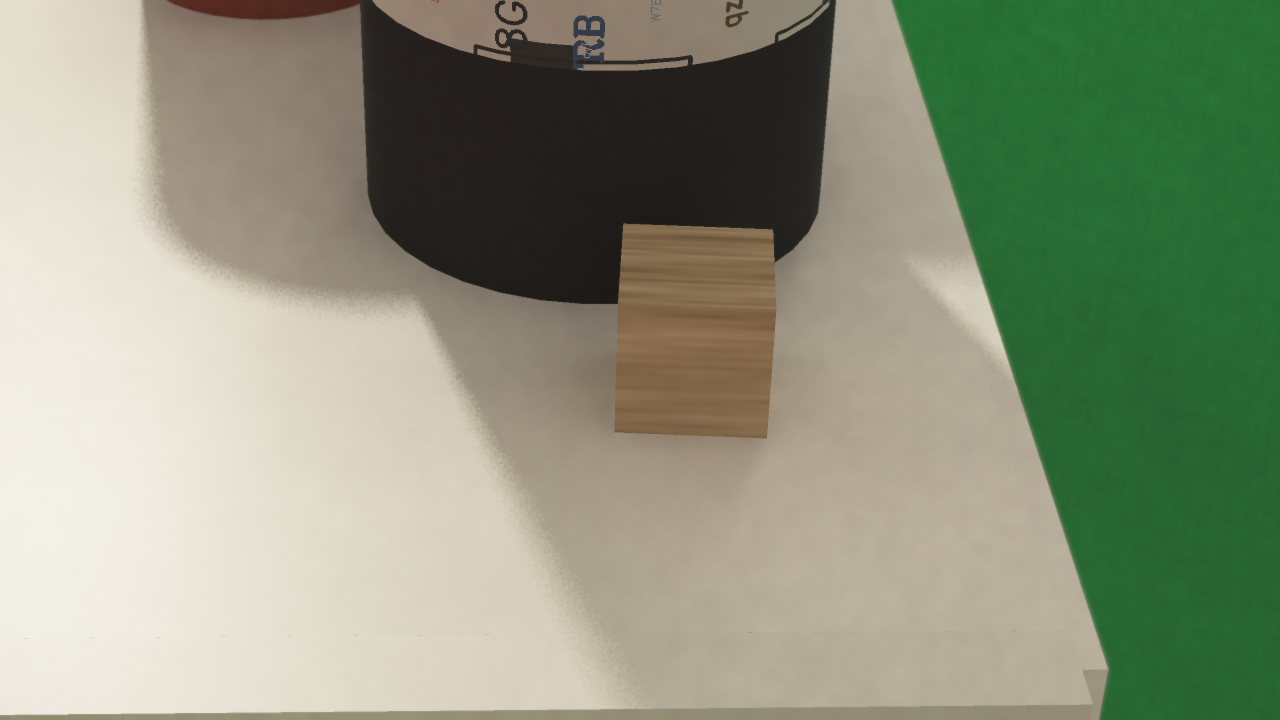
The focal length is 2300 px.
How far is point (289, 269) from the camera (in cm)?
36.2
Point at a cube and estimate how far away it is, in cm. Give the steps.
Position in the image: (695, 331)
Opposite edges: (692, 434), (700, 227)
Size in pixels = sqrt((700 - 692)^2 + (434 - 227)^2) = 207 px
Physical size: about 3.0 cm
Distance = focal length * physical size / size in pixels = 2300 * 3.0 / 207 = 33.3 cm
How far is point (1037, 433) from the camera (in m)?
0.98
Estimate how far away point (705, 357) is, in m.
0.32
